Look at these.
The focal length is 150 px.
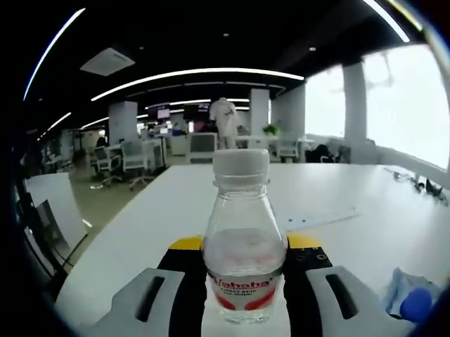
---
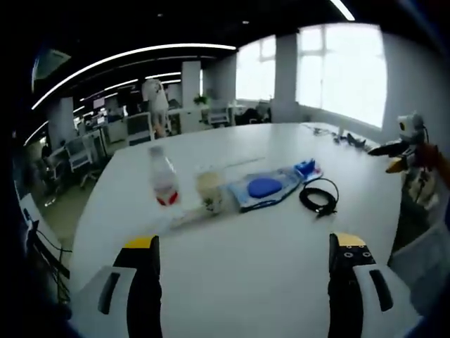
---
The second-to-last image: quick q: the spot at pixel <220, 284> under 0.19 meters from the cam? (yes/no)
yes
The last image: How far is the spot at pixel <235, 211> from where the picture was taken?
about 0.341 meters
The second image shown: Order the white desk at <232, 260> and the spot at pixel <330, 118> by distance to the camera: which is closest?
the white desk at <232, 260>
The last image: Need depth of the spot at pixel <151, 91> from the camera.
about 1.845 meters
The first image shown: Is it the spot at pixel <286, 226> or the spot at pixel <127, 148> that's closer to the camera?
the spot at pixel <286, 226>
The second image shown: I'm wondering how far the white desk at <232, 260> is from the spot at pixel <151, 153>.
about 0.231 meters
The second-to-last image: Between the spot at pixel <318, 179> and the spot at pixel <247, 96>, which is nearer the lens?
the spot at pixel <318, 179>
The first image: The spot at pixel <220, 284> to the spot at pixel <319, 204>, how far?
about 0.415 meters
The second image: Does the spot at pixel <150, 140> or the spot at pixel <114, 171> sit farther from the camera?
the spot at pixel <150, 140>
